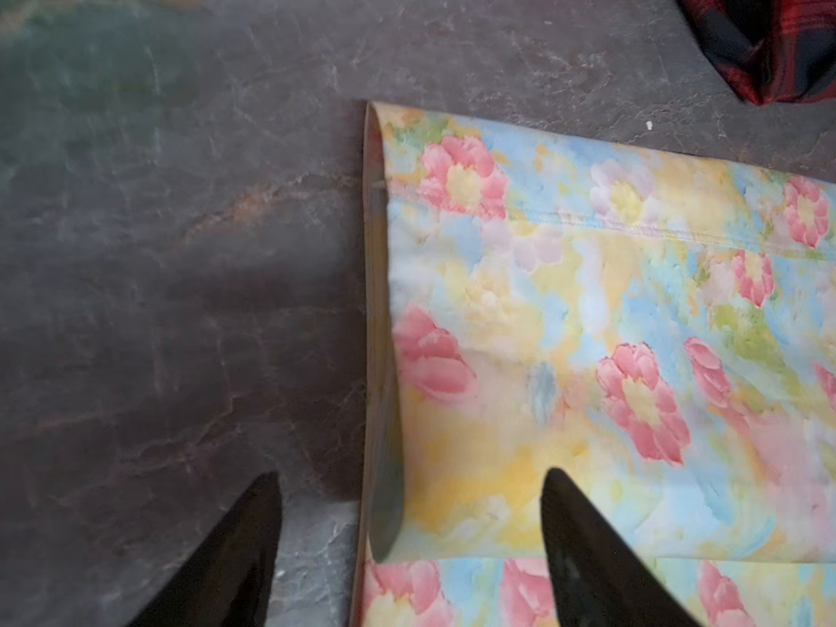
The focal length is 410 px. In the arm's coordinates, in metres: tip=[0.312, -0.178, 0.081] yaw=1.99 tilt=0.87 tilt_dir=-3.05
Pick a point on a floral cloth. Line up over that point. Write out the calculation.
Floral cloth: pixel (636, 301)
Where the gripper would land: (338, 465)
Offset right in the picture ≈ 0.132 m
Offset up in the picture ≈ 0.064 m
Picture right, in the arm's axes = (cos(yaw), sin(yaw)) = (cos(1.99), sin(1.99)) = (-0.407, 0.913)
Picture up, in the arm's axes = (-sin(yaw), cos(yaw)) = (-0.913, -0.407)
Move = offset right × picture right + offset up × picture up = 0.132 × (-0.407, 0.913) + 0.064 × (-0.913, -0.407) = (-0.112, 0.094) m
Goal = tip + move = (0.312, -0.178) + (-0.112, 0.094) = (0.200, -0.084) m
Length of the move = √((-0.112)² + 0.094²) = 0.146 m
Lined up already (within 0.02 m)? 0.146 ≥ 0.02, so no
